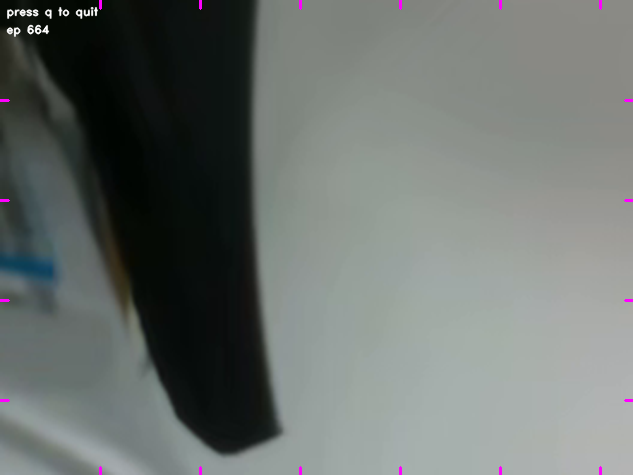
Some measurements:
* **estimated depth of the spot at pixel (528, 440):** 0.363m
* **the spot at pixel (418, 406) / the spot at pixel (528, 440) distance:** 0.030m
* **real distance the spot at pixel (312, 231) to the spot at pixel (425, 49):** 0.055m
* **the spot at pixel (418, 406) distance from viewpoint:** 0.376m
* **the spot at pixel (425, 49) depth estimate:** 0.391m
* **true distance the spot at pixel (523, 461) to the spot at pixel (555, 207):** 0.063m
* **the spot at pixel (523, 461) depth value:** 0.362m
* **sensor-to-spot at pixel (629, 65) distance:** 0.371m
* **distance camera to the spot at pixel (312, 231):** 0.393m
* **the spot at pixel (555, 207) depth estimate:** 0.372m
